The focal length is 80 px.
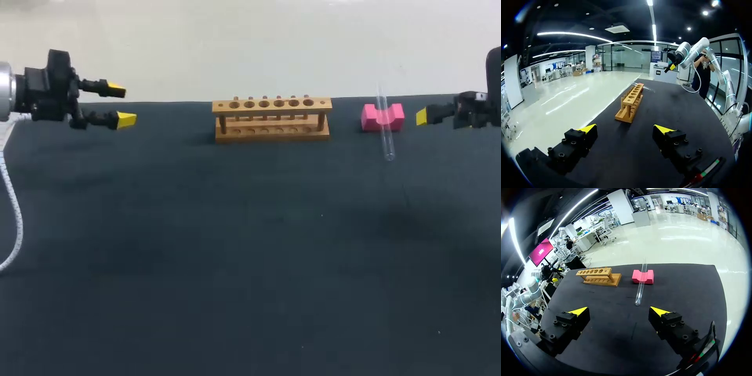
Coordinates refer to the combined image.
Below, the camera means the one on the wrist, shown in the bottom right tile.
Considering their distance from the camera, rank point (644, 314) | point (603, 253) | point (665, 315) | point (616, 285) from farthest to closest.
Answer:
point (603, 253), point (616, 285), point (644, 314), point (665, 315)

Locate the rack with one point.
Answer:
(599,276)

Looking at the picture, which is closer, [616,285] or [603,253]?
[616,285]

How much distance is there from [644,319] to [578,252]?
14.454 feet

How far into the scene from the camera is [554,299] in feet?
1.749

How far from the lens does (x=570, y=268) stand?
1953mm

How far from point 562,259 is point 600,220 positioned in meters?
3.078

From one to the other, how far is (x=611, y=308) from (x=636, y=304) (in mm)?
99

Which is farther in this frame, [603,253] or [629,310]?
[603,253]

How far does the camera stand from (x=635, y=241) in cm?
231.9

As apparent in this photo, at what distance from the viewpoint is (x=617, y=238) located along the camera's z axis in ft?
9.957

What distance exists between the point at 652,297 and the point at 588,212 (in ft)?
22.516

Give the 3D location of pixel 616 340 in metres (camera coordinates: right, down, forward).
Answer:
(-0.016, 0.201, 0.217)

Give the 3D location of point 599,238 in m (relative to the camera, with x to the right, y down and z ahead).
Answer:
(-0.999, -1.910, 3.440)

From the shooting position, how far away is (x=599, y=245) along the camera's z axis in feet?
10.672

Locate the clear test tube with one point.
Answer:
[640,284]

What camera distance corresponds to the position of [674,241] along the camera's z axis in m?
1.685

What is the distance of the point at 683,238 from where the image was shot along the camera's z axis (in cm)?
164.5

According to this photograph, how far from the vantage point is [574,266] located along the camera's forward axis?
1.908m
